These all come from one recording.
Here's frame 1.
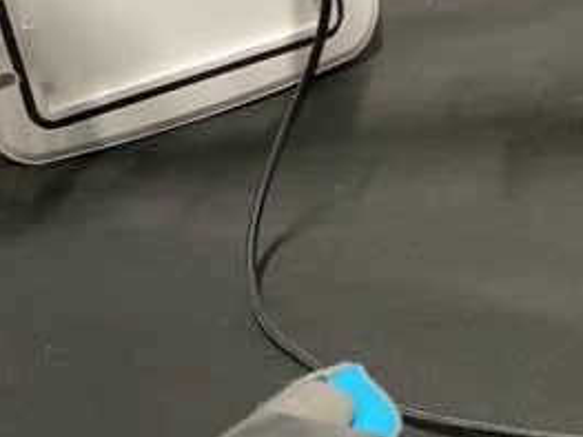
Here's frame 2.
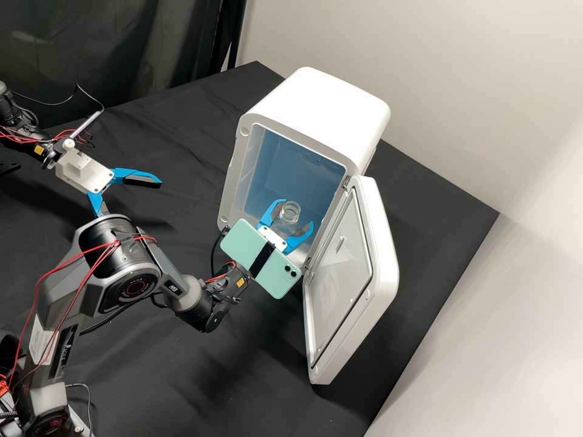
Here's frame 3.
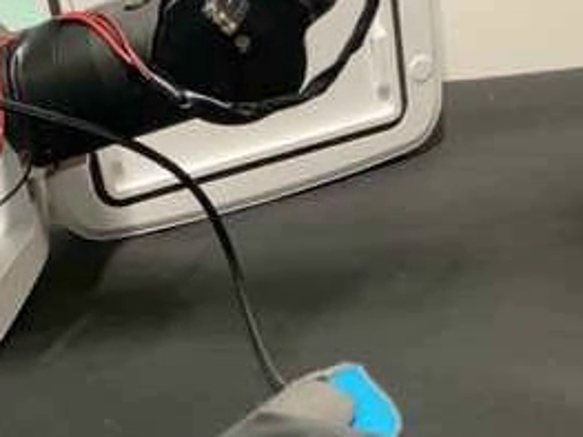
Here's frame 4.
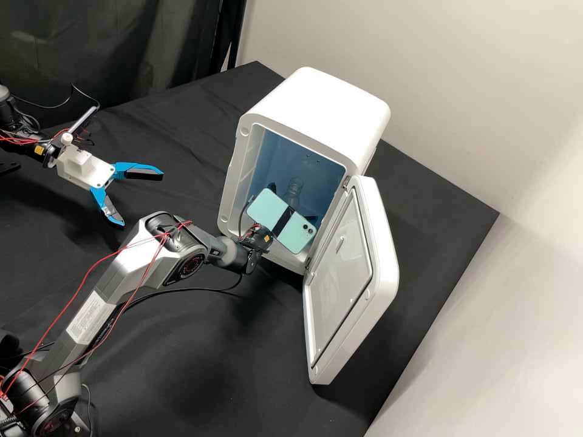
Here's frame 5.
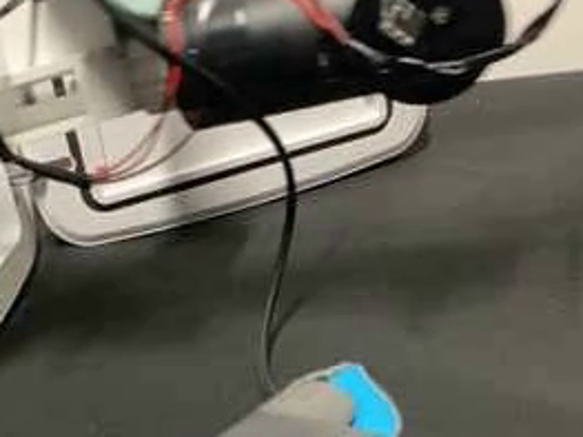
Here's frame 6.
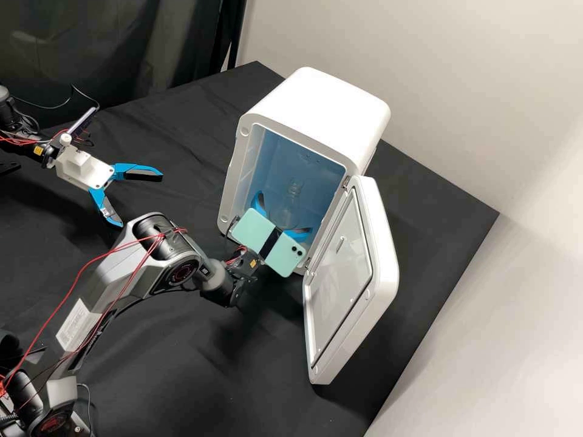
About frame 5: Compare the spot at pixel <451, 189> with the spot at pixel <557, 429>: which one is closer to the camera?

The spot at pixel <557, 429>

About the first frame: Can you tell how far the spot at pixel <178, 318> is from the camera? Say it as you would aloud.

Four hundred seven millimetres

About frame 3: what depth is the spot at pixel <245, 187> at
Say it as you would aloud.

Six hundred sixteen millimetres

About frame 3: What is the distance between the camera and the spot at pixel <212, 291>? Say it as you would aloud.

Five hundred thirteen millimetres

